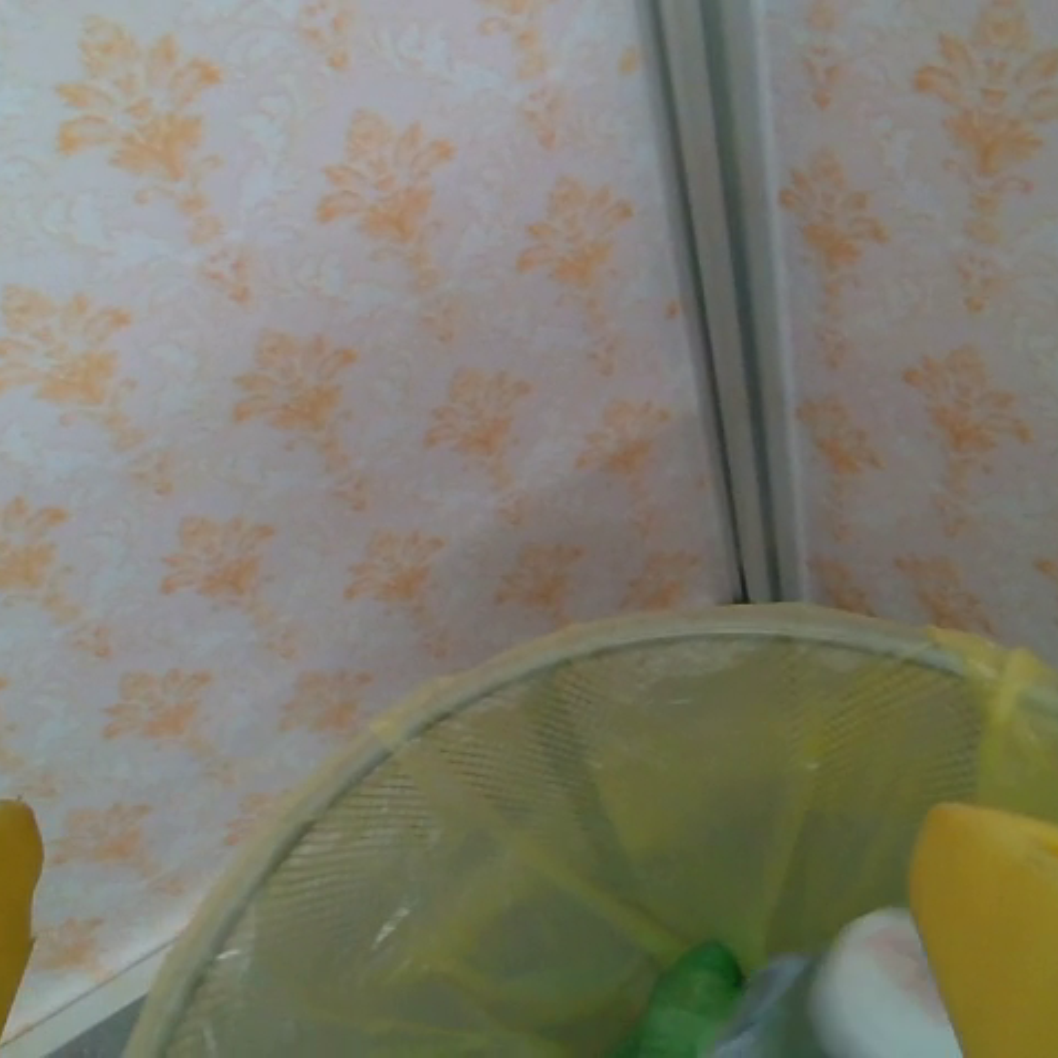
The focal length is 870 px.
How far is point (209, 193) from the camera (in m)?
0.321
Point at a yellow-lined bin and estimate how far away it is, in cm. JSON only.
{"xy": [645, 771], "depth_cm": 26.6}
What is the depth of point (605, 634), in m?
0.237
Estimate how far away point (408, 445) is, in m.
0.421
